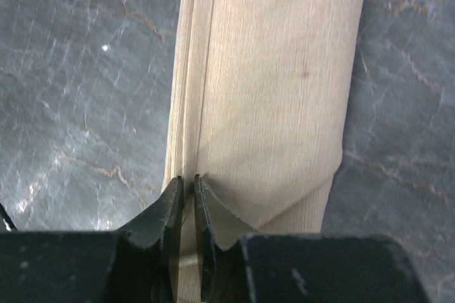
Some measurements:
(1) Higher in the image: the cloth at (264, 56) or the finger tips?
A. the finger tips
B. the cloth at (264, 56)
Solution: B
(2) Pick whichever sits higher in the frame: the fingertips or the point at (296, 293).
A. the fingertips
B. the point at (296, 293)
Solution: A
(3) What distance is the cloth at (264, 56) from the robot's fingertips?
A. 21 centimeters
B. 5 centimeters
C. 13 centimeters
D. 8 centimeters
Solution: D
